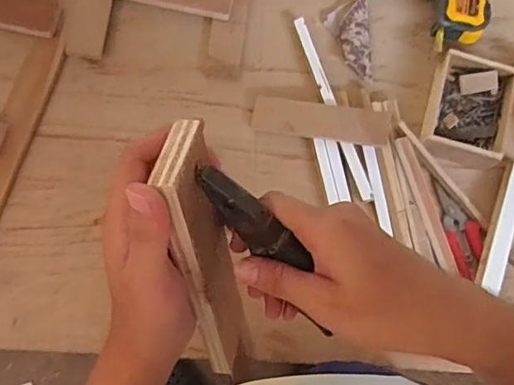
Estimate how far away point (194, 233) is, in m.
0.32
